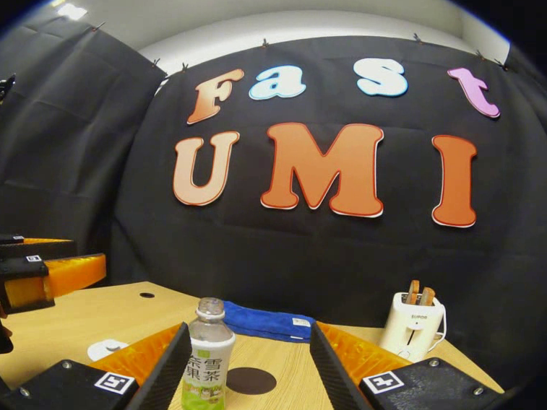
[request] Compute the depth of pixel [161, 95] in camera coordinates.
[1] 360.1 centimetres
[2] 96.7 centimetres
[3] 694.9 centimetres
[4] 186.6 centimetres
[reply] 2
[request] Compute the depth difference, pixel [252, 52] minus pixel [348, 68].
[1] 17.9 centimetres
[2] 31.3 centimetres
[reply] 1
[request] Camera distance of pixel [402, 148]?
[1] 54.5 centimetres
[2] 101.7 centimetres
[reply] 1
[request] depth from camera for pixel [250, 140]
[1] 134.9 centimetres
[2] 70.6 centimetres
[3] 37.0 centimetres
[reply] 2
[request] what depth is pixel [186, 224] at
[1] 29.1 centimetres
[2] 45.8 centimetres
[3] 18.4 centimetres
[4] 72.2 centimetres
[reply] 4
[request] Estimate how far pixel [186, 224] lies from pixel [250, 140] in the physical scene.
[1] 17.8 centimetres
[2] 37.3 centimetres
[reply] 2
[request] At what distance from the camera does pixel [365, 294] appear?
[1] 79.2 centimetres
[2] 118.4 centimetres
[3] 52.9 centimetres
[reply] 3
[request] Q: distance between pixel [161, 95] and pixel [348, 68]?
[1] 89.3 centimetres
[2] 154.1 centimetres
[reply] 1
